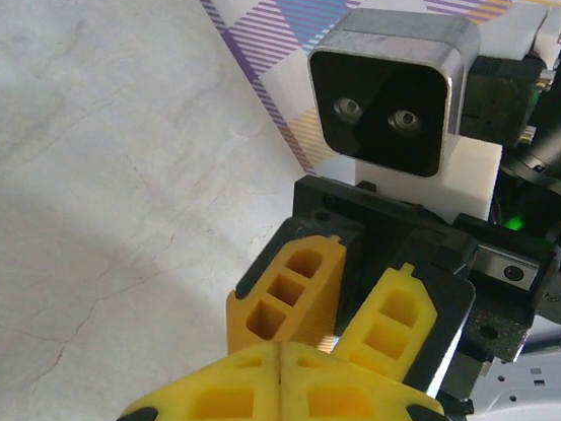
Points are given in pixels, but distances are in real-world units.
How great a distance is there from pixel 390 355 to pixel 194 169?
1.154 ft

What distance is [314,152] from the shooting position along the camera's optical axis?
0.680 m

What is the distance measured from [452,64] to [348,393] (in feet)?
0.262

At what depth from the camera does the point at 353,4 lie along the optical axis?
56.3 centimetres

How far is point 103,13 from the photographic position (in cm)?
40.4

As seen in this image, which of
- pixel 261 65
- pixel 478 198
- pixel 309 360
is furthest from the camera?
pixel 261 65

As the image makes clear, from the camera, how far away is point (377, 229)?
5.72 inches

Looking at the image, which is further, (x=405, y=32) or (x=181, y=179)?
(x=181, y=179)

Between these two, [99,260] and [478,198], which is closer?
[478,198]

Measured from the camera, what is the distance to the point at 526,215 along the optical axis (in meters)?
0.186

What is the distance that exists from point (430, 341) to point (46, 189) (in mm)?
284

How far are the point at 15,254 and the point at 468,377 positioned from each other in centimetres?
26.8

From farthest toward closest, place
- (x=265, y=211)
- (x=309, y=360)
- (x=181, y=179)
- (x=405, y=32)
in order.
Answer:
(x=265, y=211) > (x=181, y=179) > (x=405, y=32) > (x=309, y=360)

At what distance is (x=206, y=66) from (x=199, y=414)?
1.678ft

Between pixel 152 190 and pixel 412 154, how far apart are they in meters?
0.292

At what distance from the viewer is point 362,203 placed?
0.147 metres

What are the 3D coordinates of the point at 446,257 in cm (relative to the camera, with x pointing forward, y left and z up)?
(12.3, -5.1, -1.4)

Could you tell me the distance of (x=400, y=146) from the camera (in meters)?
0.126

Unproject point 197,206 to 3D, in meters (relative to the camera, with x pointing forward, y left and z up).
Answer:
(0.409, 0.085, 0.004)

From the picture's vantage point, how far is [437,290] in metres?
0.116

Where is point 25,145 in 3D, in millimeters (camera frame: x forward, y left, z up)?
(288, 187, 48)

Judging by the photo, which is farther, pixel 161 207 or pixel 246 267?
pixel 246 267

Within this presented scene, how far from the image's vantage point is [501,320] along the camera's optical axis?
0.136 metres
